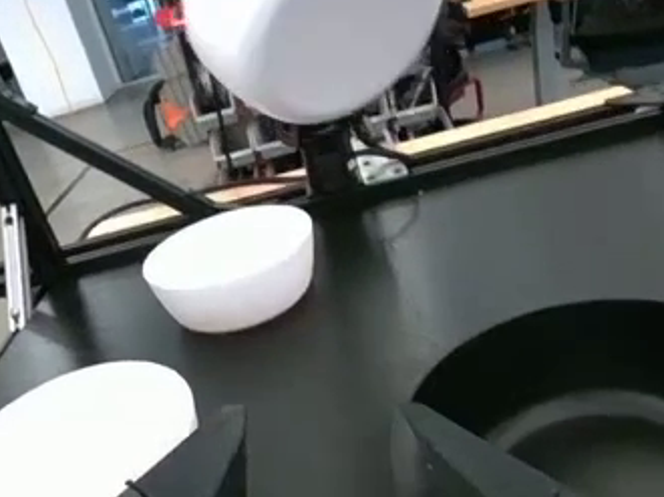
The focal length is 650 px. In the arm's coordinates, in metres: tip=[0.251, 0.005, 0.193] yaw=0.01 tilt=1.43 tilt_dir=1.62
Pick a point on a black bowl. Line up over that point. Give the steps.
Black bowl: pixel (616, 427)
Where the gripper would land: below the picture
Gap right in the picture ≈ 0.133 m
Gap up in the picture ≈ 0.195 m
Picture right, in the arm's axes = (cos(yaw), sin(yaw)) = (cos(0.01), sin(0.01)) = (1.000, 0.010)
Picture up, in the arm's axes = (-sin(yaw), cos(yaw)) = (-0.010, 1.000)
Move = gap right × picture right + gap up × picture up = 0.133 × (1.000, 0.010) + 0.195 × (-0.010, 1.000) = (0.131, 0.196) m
New position = tip + move = (0.251, 0.005) + (0.131, 0.196) = (0.382, 0.201) m
Distance to move = √(0.131² + 0.196²) = 0.236 m
Lined up before moving (within 0.02 m)? 0.236 ≥ 0.02, so no
